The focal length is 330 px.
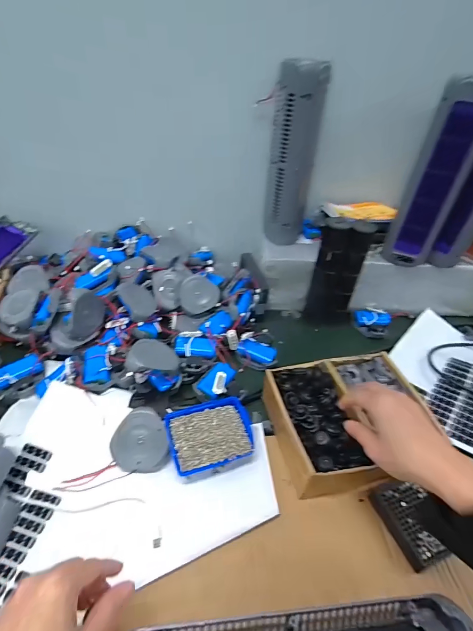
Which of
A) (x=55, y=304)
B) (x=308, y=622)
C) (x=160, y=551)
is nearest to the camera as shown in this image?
(x=308, y=622)

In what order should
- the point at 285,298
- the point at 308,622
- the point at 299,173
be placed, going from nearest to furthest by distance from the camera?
the point at 308,622, the point at 299,173, the point at 285,298

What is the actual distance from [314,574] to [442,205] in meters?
0.59

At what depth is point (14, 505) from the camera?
0.39 metres

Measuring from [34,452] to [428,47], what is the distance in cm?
148.3

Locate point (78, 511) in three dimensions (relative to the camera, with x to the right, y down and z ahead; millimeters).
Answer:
(-190, 235, 399)

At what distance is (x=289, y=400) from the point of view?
0.46 metres

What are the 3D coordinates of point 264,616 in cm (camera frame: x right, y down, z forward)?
(2.7, 28.0, 31.1)

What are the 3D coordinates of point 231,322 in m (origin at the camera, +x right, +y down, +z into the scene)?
(-0.008, 0.013, 0.618)

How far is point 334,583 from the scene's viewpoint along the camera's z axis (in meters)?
0.38

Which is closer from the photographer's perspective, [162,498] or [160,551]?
[160,551]

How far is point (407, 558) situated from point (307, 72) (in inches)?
26.29

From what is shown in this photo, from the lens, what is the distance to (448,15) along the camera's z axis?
99.0cm

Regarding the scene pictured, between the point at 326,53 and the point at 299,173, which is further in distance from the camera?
the point at 326,53

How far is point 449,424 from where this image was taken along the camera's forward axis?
52.3 cm

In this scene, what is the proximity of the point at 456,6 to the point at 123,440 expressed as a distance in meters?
1.42

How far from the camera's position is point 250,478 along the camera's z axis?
0.44 m

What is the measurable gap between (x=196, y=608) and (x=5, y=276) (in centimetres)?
61.5

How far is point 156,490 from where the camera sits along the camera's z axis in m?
0.42

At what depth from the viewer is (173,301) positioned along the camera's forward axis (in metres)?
0.64

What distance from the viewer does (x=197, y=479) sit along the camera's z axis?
1.436 feet

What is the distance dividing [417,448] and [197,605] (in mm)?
275
